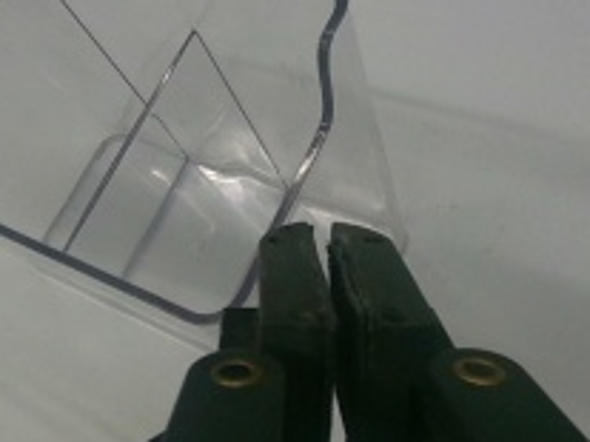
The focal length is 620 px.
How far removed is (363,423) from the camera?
0.077 m

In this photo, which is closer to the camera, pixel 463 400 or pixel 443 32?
pixel 463 400

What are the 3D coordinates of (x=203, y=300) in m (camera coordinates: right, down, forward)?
(-0.030, 0.026, 0.202)

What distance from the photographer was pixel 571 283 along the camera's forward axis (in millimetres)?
173

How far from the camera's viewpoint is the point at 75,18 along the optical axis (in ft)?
0.528

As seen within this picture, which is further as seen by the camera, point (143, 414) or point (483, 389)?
point (143, 414)

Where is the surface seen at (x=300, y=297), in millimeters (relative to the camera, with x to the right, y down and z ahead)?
(1, 10, 84)

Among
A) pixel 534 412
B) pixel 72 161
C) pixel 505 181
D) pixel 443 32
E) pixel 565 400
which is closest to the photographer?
pixel 534 412

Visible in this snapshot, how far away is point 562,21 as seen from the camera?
0.678 feet

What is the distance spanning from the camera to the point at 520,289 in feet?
0.577

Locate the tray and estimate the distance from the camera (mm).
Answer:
(92, 129), 247 mm

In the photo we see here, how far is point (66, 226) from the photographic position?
0.230 metres

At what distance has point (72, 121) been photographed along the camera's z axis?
251 millimetres

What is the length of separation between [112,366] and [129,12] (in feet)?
0.370

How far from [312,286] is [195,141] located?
144mm

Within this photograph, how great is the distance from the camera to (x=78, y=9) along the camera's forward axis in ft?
0.514

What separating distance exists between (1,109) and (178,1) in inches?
6.04
